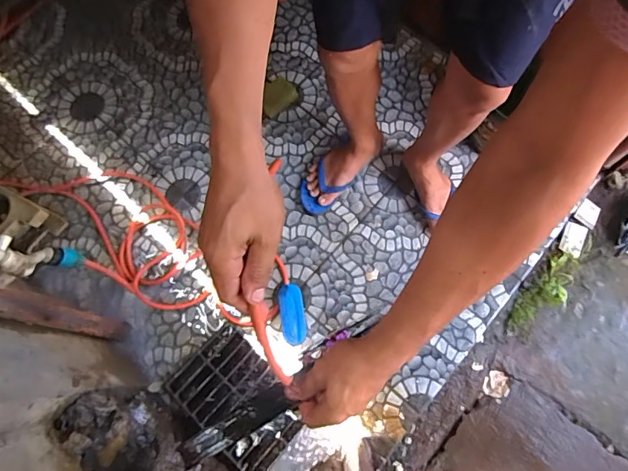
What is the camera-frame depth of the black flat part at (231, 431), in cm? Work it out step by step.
Opposite edges: (182, 458), (285, 394)
True size across the view: about 14.5 cm
Size in pixels = sqrt((285 - 182)^2 + (458 - 394)^2) = 121 px
Focal length: about 450 px
Depth = focal length * true size / size in pixels = 450 * 14.5 / 121 = 53.9 cm
